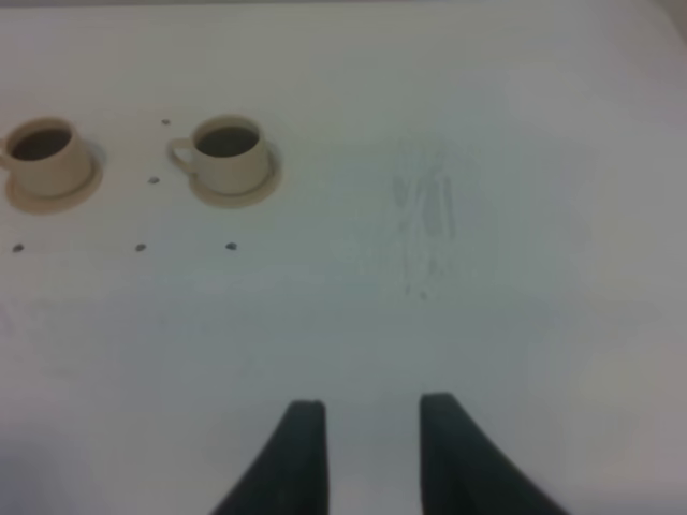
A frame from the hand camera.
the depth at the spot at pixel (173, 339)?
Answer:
Approximately 42.3 cm.
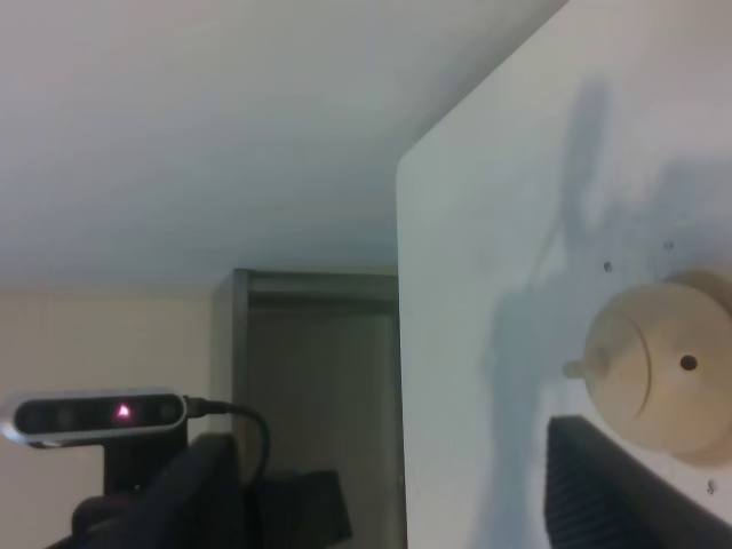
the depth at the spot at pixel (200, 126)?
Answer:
Approximately 78.0 cm.
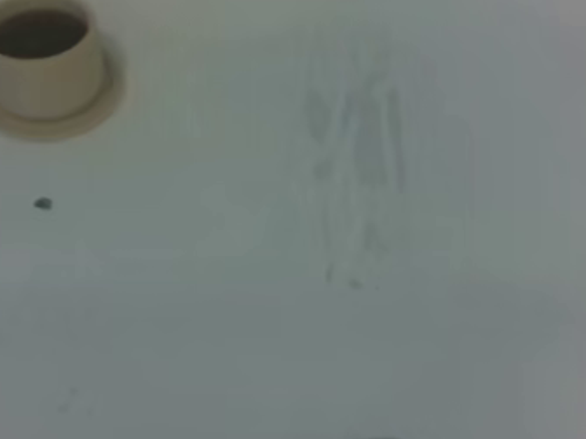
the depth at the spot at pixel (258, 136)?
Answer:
Approximately 49.8 cm.
